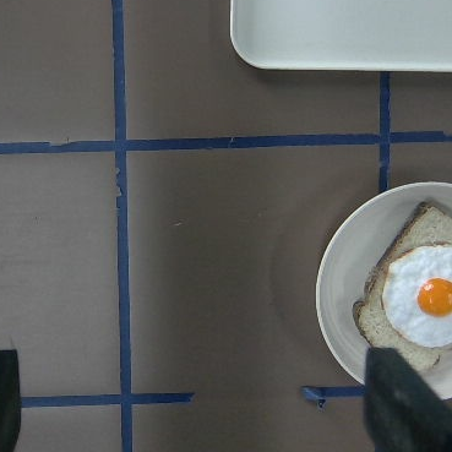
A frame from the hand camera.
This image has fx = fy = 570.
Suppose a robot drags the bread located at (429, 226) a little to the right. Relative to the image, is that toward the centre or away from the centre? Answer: Away from the centre.
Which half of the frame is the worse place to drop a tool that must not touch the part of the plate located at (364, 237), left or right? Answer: Right.
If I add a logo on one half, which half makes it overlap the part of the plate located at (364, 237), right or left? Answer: Right.
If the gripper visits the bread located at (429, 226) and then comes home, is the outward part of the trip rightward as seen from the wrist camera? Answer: Yes.
